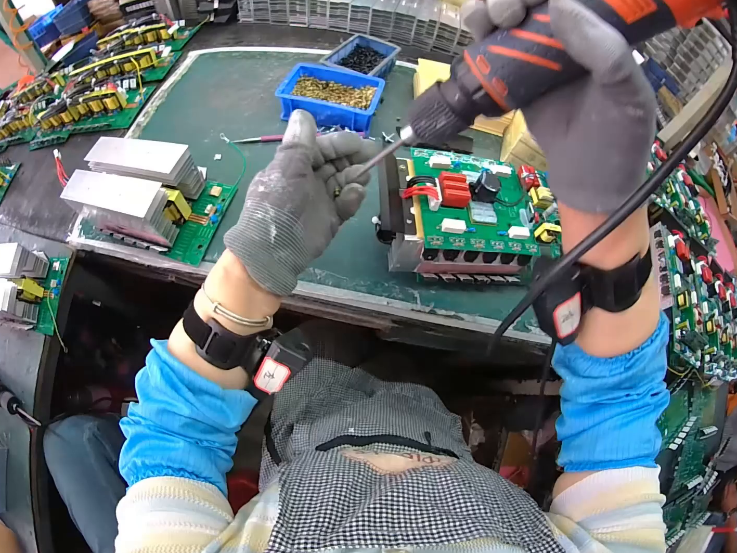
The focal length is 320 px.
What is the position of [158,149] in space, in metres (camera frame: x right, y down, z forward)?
(-0.249, -0.158, 0.302)

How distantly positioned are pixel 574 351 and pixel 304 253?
9.72 inches

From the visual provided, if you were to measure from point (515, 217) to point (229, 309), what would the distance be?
0.301 metres

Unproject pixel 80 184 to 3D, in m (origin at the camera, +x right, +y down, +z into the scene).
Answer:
(-0.358, -0.121, 0.268)

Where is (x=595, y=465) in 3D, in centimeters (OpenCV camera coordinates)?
(19.0, 14.8, 17.4)

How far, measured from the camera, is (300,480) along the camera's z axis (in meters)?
0.220

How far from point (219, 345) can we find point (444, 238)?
0.721 feet

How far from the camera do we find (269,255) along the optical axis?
0.703 feet

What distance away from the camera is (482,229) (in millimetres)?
308

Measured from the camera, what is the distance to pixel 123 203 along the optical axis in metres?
0.271

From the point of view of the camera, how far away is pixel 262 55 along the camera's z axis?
19.95 inches

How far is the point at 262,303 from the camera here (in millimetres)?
241

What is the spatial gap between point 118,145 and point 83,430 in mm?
445

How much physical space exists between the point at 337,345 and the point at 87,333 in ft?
2.568

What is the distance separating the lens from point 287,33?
0.548m

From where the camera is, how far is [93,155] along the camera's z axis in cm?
29.1

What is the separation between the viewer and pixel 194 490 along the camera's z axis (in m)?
0.174
